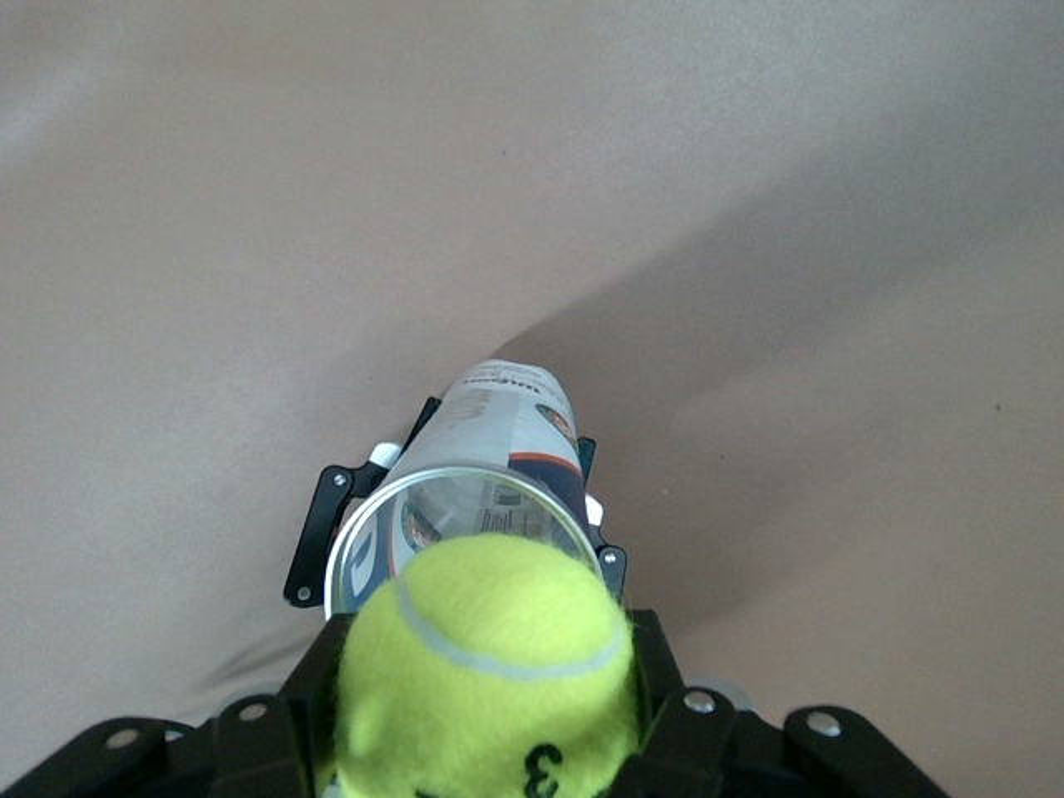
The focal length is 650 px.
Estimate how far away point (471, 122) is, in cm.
33.9
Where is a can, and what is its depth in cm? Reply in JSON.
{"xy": [492, 464], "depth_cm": 17.7}
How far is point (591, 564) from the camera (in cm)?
17.9
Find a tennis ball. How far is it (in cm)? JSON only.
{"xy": [486, 685], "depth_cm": 11.3}
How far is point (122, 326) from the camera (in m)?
0.375
